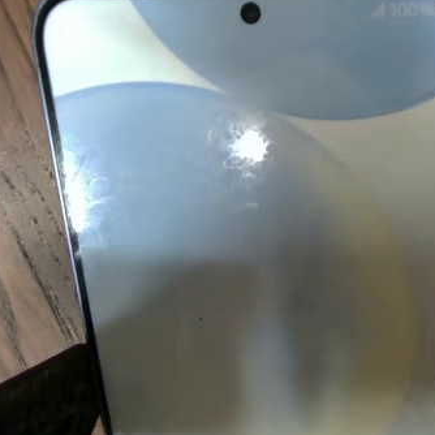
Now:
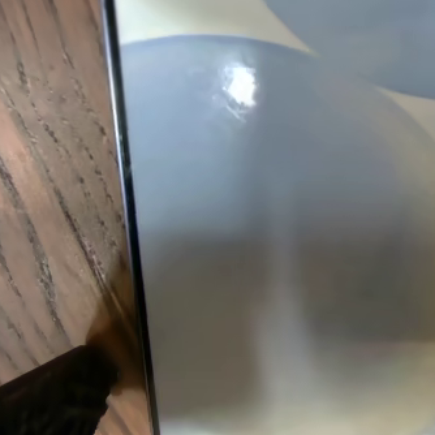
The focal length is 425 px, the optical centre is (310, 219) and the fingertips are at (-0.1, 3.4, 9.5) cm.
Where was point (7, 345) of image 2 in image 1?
out of view
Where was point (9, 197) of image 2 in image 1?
out of view
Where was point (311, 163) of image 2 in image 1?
[235, 185]
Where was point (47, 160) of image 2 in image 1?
[5, 205]
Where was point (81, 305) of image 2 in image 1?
[41, 340]
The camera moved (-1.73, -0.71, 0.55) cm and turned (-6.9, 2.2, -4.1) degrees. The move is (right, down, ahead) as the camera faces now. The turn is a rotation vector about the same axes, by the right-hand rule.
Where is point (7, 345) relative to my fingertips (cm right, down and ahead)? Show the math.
Match in image 1: out of view, so can't triangulate
Depth ≈ 9.4 cm
Right of the camera = (x - centre x) · depth / focal length = (7 - 310) · 9.4 / 425 = -6.7 cm
Down from the camera = (y - centre y) · depth / focal length = (345 - 219) · 9.4 / 425 = 2.8 cm
From the fingertips = (right, down, depth) - fingertips = (-6.7, 2.8, 9.4) - (-0.1, 3.4, 9.5) = (-6.6, -0.6, -0.1) cm
Between the fingers? no
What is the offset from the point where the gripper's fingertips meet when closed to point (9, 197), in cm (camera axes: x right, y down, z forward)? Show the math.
Match in image 1: out of view, so can't triangulate
Depth ≈ 8.1 cm
Right of the camera = (x - centre x) · depth / focal length = (9 - 310) · 8.1 / 425 = -5.7 cm
Down from the camera = (y - centre y) · depth / focal length = (197 - 219) · 8.1 / 425 = -0.4 cm
From the fingertips = (right, down, depth) - fingertips = (-5.7, -0.4, 8.1) - (-0.1, 3.4, 9.5) = (-5.6, -3.8, -1.4) cm
Between the fingers? no
